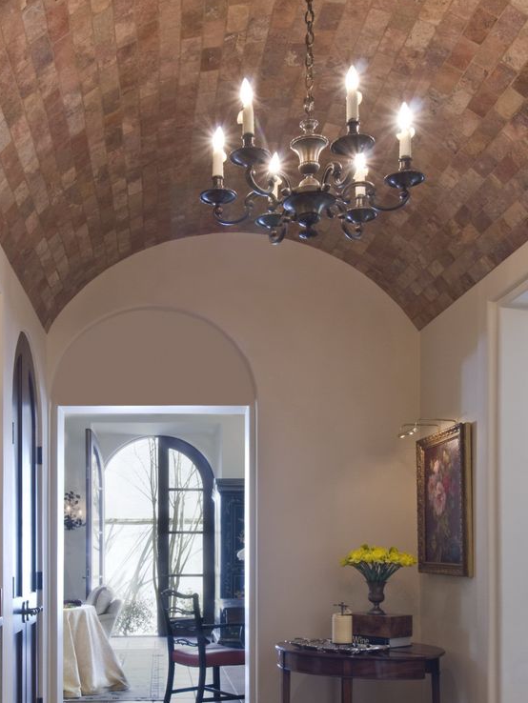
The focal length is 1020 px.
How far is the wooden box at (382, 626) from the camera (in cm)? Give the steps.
Opposite edges: (352, 626), (412, 626)
Physical span ≈ 35.2 cm
Span in the image = 412 − 352 = 60 px
Distance = focal length × physical span / span in the image = 1020 × 35.2 / 60 = 598.4 cm
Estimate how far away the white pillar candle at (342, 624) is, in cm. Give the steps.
Opposite edges: (342, 603), (342, 645)
Physical span ≈ 24.0 cm
Span in the image = 645 − 603 = 42 px
Distance = focal length × physical span / span in the image = 1020 × 24.0 / 42 = 582.9 cm
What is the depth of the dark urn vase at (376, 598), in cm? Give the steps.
Opposite edges: (376, 581), (376, 613)
Physical span ≈ 19.3 cm
Span in the image = 613 − 581 = 32 px
Distance = focal length × physical span / span in the image = 1020 × 19.3 / 32 = 615.2 cm
